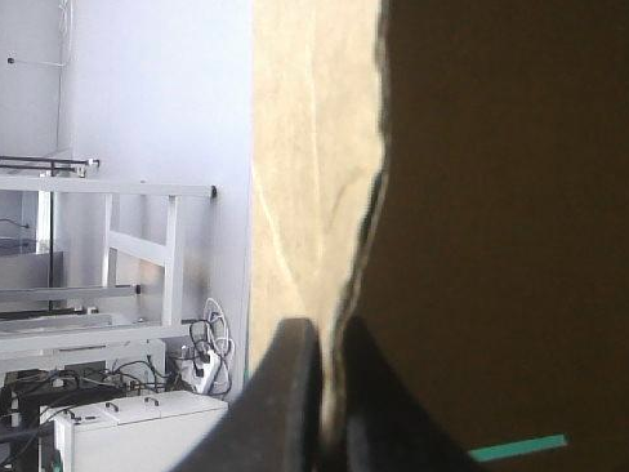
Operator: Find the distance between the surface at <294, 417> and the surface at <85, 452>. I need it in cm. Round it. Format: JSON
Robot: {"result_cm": 249}
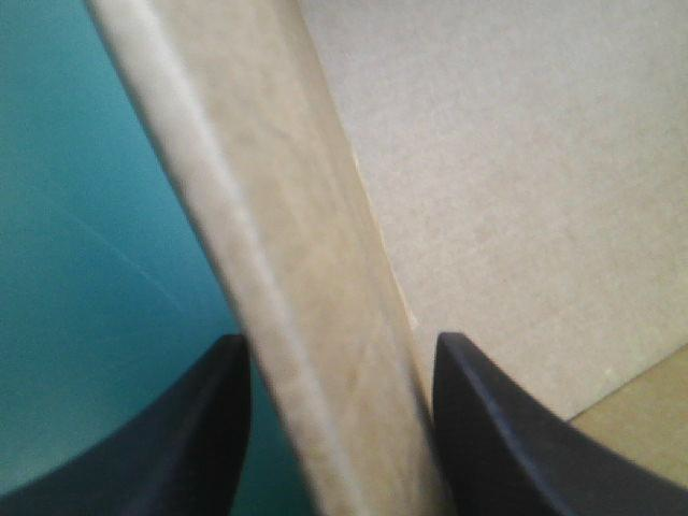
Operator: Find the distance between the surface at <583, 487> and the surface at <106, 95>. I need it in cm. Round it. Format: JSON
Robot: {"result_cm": 31}
